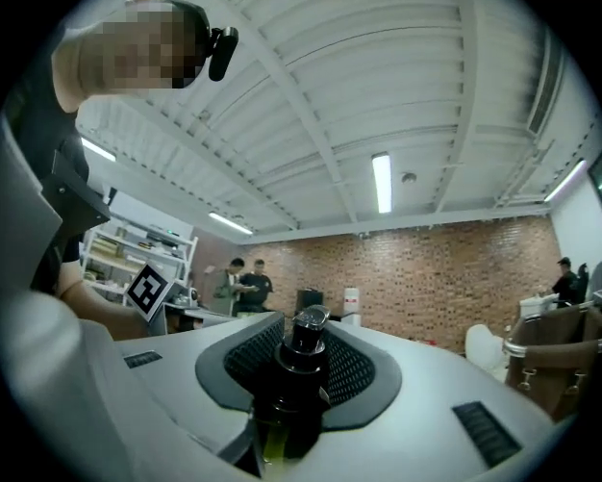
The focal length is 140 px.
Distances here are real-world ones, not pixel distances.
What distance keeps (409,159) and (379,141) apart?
67.6 cm

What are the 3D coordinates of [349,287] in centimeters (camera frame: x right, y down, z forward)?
(115.3, 108.9, 325.7)

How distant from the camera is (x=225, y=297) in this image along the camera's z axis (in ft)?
7.17

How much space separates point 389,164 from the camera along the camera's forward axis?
1.62 m

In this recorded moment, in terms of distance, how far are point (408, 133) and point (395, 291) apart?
2957 millimetres

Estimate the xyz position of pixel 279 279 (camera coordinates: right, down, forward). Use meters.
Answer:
(-0.653, 1.163, 4.265)

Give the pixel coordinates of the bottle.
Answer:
[305, 366]

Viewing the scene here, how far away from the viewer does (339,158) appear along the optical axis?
2.23m

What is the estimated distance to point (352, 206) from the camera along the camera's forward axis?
127.53 inches

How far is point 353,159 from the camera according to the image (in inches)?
88.00

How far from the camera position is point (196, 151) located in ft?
6.48

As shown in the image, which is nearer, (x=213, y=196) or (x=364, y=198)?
(x=364, y=198)

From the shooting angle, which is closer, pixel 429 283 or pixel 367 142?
pixel 367 142

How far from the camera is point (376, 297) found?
2893mm

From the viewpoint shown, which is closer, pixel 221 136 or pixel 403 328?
pixel 221 136

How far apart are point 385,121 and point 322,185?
1.67m

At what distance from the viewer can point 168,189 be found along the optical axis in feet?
9.89

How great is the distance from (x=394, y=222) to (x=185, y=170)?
16.863 ft
